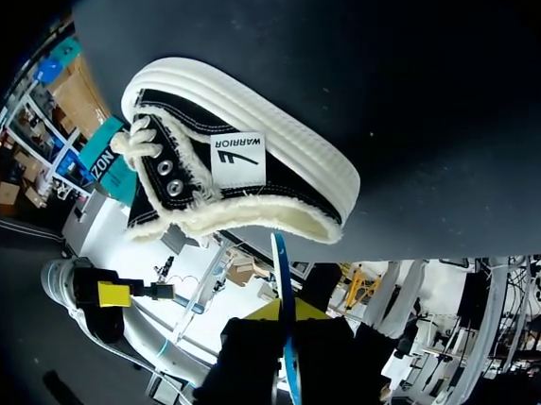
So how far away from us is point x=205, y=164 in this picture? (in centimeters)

12.1 centimeters, roughly.

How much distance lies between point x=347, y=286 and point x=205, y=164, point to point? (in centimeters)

Estimated: 334.9 centimeters.

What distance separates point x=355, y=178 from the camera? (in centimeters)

14.0 centimeters, roughly.

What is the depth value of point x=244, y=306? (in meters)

Looks like 2.857 meters.

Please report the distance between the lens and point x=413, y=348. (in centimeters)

Depth: 281.9 centimeters.

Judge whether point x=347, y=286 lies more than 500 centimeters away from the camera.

no

